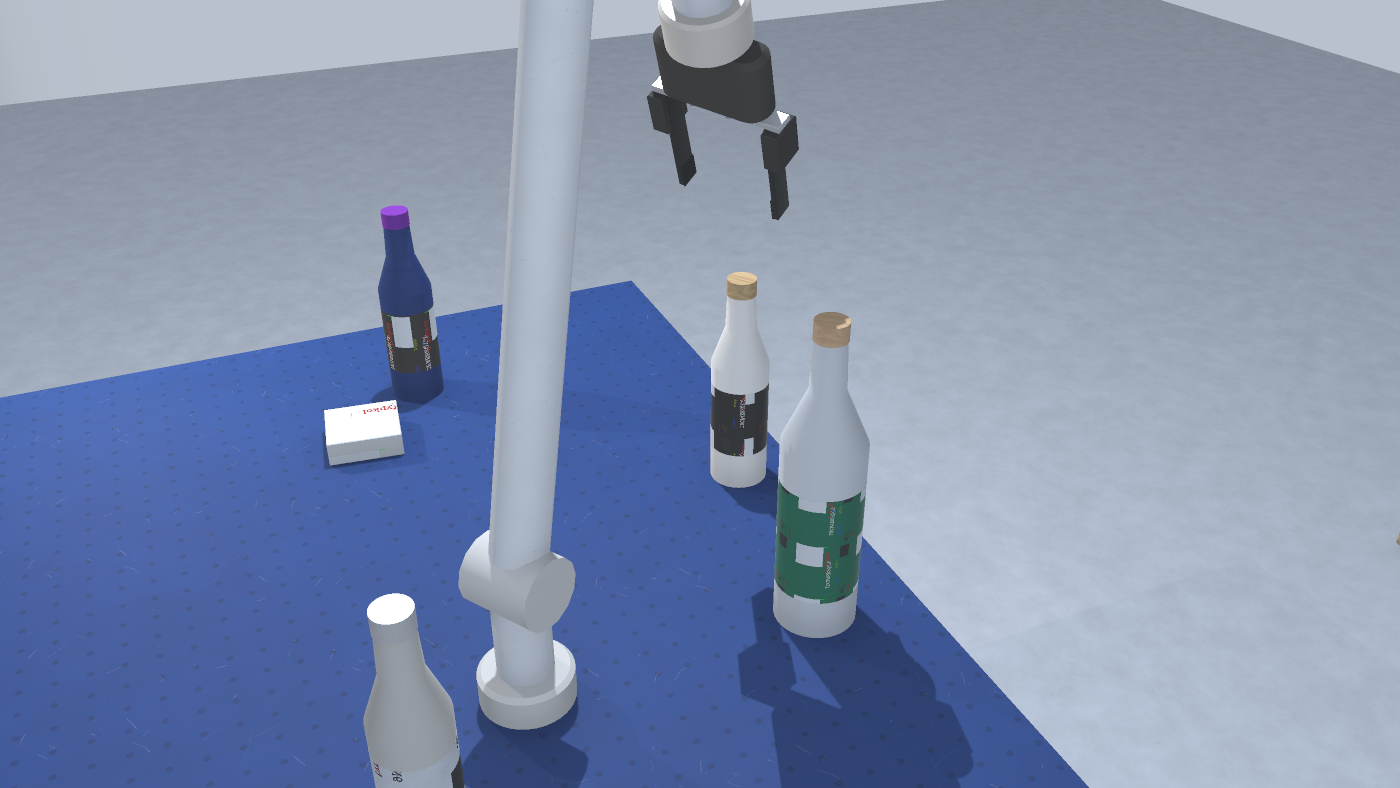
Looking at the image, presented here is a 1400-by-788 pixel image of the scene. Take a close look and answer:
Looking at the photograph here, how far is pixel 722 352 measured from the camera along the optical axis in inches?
48.39

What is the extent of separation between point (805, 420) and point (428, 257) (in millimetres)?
2818

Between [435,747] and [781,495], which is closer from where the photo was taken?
[435,747]

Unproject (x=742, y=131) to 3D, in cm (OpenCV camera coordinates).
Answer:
(16.1, -99.6, 462.7)

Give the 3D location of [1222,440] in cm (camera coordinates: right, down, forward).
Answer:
(119.1, 10.6, 278.0)

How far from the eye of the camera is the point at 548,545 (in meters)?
0.949

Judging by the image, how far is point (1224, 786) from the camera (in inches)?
75.64

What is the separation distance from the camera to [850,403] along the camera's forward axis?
1.004 metres

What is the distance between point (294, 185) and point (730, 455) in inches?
129.46

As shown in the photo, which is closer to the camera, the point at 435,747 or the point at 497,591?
the point at 435,747

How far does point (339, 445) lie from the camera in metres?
1.321

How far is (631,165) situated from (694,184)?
28.9 centimetres

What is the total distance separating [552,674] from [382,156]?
12.131 ft

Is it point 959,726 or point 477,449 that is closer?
point 959,726

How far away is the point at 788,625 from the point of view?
110.1 centimetres

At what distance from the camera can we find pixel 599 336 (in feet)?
5.210

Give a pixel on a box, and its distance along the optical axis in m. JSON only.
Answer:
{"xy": [363, 432], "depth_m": 1.339}

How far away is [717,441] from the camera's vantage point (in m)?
1.278
